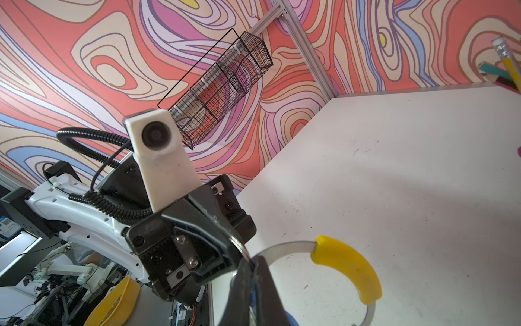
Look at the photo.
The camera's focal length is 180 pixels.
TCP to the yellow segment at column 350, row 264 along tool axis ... 0.6 inches
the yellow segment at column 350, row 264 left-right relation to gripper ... Right
